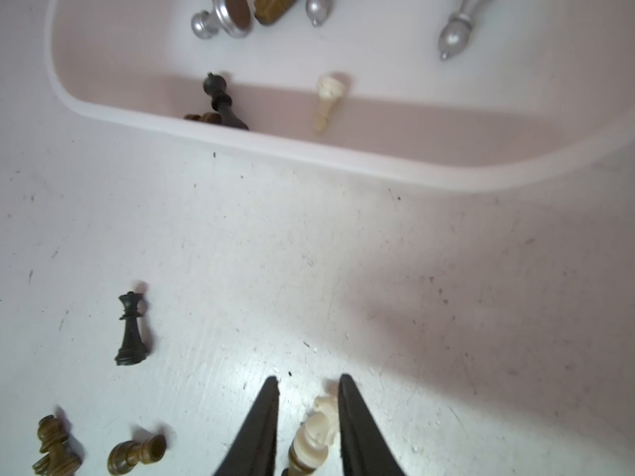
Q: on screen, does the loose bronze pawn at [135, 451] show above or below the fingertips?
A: below
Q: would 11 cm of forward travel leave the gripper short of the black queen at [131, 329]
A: no
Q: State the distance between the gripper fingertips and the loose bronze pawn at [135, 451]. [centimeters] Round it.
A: ~14 cm
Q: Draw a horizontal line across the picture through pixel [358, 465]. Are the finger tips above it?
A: yes
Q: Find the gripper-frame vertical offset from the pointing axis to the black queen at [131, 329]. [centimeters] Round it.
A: down by 4 cm
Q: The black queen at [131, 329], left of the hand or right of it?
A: left
